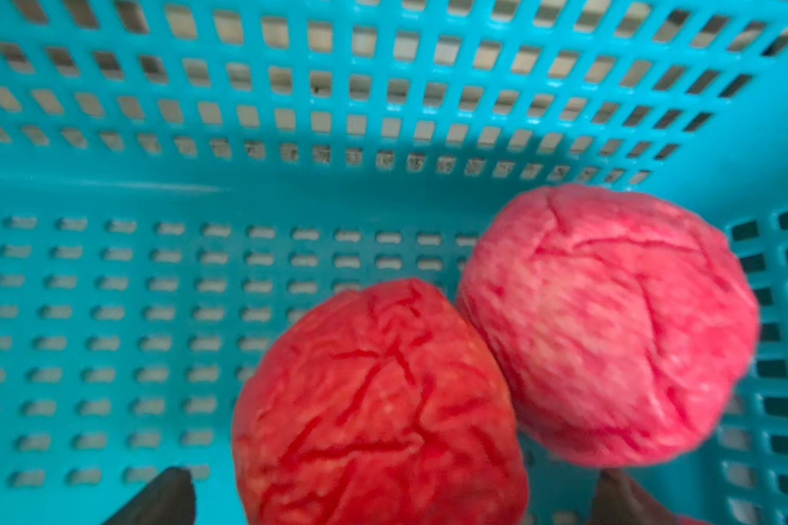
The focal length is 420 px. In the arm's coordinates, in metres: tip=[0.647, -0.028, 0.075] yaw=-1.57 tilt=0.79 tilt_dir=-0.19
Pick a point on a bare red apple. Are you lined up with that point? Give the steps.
Bare red apple: at (380, 449)
Where the gripper would land if it went straight down: (394, 487)
Offset right in the image ≈ -0.006 m
Offset up in the image ≈ 0.010 m
Image right, in the arm's axes = (cos(yaw), sin(yaw)) = (cos(-1.57), sin(-1.57)) = (0.001, -1.000)
Image up, in the arm's axes = (-sin(yaw), cos(yaw)) = (1.000, 0.001)
Move = offset right × image right + offset up × image up = -0.006 × (0.001, -1.000) + 0.010 × (1.000, 0.001) = (0.010, 0.006) m
Goal = tip + move = (0.647, -0.028) + (0.010, 0.006) = (0.657, -0.022) m
Length of the move = √(0.010² + 0.006²) = 0.012 m
Lined up (within 0.02 m)? 0.012 < 0.02, so yes
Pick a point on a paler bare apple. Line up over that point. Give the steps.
Paler bare apple: at (604, 327)
Where the gripper would land if it went straight down: (394, 487)
Offset right in the image ≈ 0.042 m
Offset up in the image ≈ 0.032 m
Image right, in the arm's axes = (cos(yaw), sin(yaw)) = (cos(-1.57), sin(-1.57)) = (0.001, -1.000)
Image up, in the arm's axes = (-sin(yaw), cos(yaw)) = (1.000, 0.001)
Move = offset right × image right + offset up × image up = 0.042 × (0.001, -1.000) + 0.032 × (1.000, 0.001) = (0.032, -0.042) m
Goal = tip + move = (0.647, -0.028) + (0.032, -0.042) = (0.679, -0.070) m
Length of the move = √(0.032² + (-0.042)²) = 0.053 m
Lined up to begin with (within 0.02 m)? 0.053 ≥ 0.02, so no
